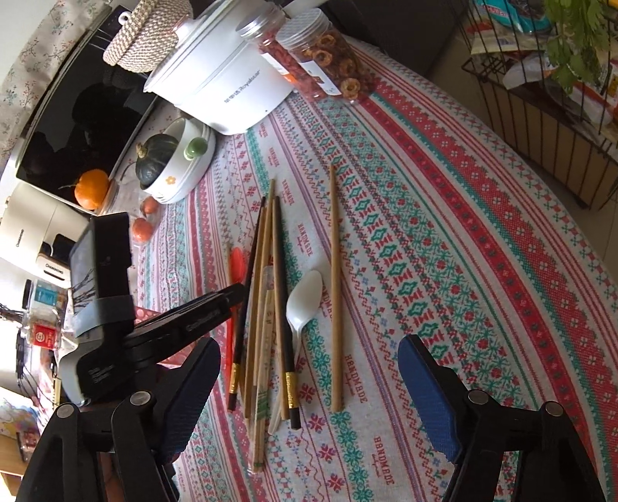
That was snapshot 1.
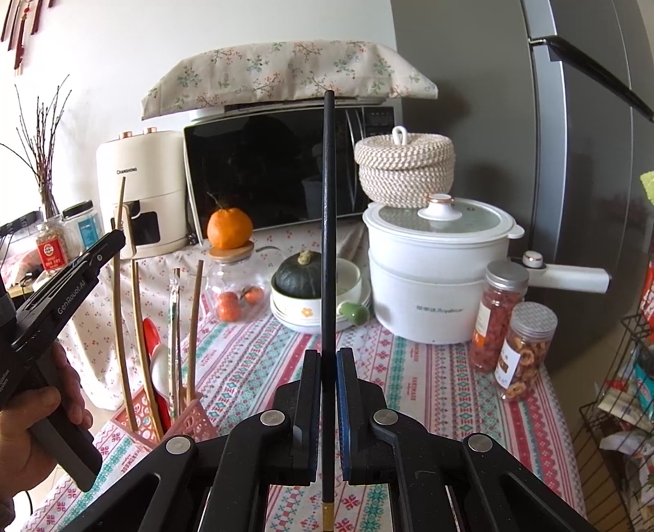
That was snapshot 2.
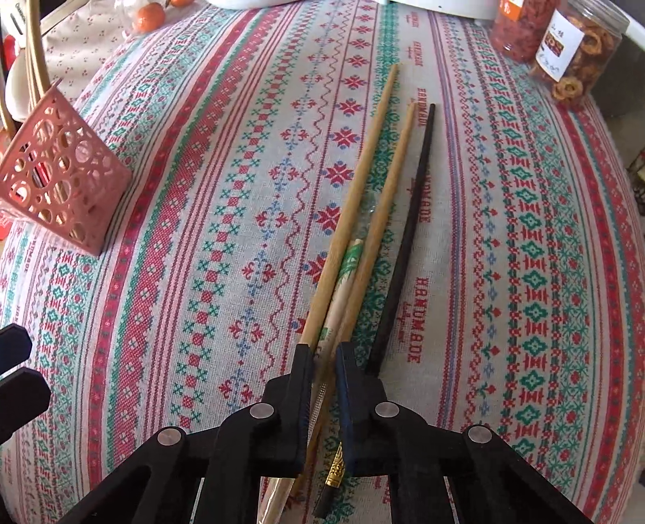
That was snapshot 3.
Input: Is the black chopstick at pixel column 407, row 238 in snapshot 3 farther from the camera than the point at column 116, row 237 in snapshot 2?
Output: nope
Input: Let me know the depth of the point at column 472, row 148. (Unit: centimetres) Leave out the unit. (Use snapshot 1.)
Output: 20.3
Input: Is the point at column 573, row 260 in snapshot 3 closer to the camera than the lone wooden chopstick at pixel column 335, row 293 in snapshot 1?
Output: yep
